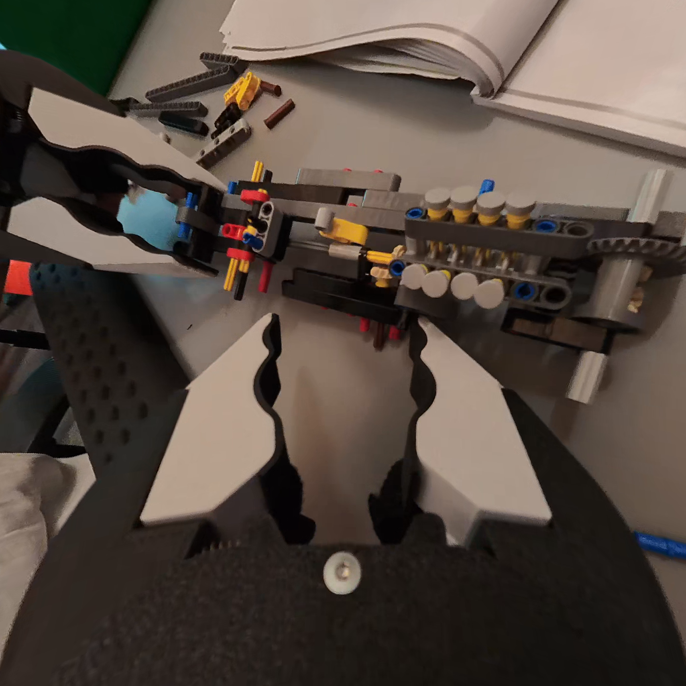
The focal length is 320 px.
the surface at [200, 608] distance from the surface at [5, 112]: 9.6 inches
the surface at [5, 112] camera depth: 6.6 inches
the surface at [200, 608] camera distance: 1.8 inches
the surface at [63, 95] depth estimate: 6.7 inches
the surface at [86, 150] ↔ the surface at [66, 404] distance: 13.0 inches
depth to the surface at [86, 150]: 6.9 inches
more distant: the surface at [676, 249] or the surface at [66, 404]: the surface at [66, 404]
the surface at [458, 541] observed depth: 2.6 inches
